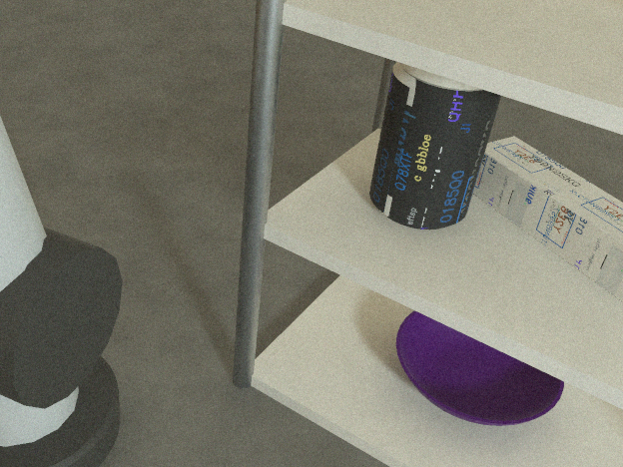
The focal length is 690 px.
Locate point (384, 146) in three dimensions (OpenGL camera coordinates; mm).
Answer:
(53, 63, -498)

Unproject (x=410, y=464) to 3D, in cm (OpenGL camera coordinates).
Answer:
(7.8, -18.0, -53.8)

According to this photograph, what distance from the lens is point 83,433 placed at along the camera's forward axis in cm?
50.0

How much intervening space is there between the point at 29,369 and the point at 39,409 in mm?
80

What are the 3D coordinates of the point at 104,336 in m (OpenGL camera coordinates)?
(-0.147, -0.073, -0.487)

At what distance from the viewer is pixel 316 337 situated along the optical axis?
0.640m

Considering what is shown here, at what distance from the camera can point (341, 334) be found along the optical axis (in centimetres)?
64.7

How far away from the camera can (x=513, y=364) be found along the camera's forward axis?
2.063 ft

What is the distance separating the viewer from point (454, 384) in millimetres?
606

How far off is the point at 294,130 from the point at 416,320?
0.447 metres

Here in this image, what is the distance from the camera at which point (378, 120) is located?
641mm

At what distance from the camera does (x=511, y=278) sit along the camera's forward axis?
47.9 cm

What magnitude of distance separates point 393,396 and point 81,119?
61.2 centimetres

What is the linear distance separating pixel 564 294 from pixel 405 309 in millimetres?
231

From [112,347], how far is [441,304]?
319 mm

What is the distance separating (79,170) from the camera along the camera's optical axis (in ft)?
2.786

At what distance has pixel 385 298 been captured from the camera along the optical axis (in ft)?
2.282
